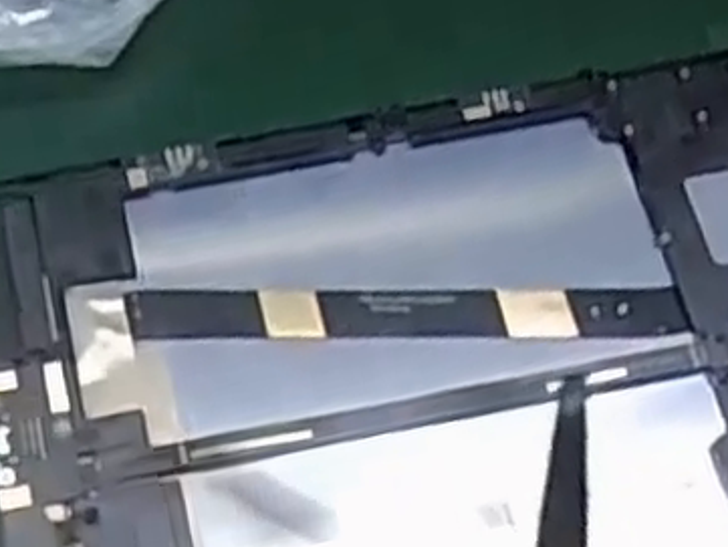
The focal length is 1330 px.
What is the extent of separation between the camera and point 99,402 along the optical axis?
0.327 metres

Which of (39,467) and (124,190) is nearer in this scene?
(39,467)

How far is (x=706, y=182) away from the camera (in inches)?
14.65

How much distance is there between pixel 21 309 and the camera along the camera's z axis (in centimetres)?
33.8

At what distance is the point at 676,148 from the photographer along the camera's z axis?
1.235 feet

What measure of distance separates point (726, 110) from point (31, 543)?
0.223 metres

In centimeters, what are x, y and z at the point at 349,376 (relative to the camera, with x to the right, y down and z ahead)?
(-0.4, 2.6, 33.5)

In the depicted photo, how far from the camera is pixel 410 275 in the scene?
0.351 meters

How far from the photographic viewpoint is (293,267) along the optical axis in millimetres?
349

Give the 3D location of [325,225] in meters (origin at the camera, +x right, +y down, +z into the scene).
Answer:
(-0.010, -0.013, 0.356)

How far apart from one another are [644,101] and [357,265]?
9.6cm

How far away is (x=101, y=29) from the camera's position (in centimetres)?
37.8

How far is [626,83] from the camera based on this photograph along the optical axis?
1.256 feet

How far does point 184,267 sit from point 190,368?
2.9 cm

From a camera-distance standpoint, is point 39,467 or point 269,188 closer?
point 39,467

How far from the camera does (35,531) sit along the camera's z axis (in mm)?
310

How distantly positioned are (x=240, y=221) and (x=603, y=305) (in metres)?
0.097

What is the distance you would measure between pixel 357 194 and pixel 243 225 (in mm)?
32

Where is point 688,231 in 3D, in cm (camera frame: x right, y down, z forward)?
(8.6, -1.1, 36.4)

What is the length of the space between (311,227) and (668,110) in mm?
106
